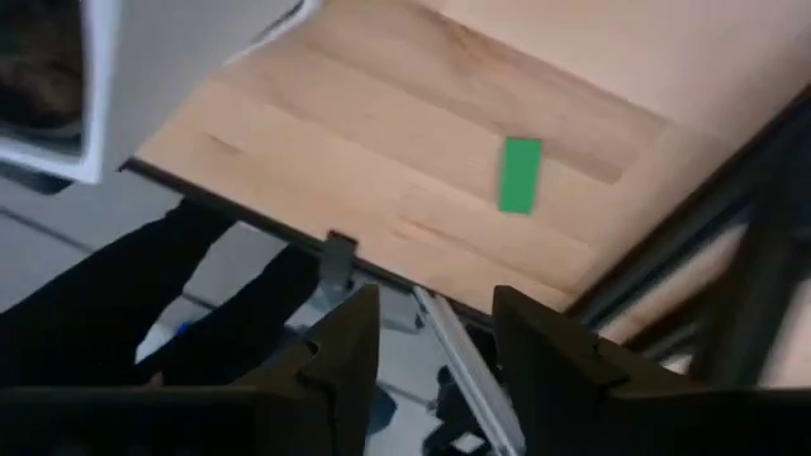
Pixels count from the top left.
[request] Say whether the arm needs to shift left or right to align with the green eraser.
[reply] The green eraser? right.
[request] What's the vertical misalignment between the gripper heading and the green eraser, seen in the wrist cam, in centimeters?
[reply] Go 1.6 centimetres up.
[request] From the tips of the fingers, how far forward along the approach axis is the green eraser, in centimeters?
[reply] Approx. 13.6 centimetres.
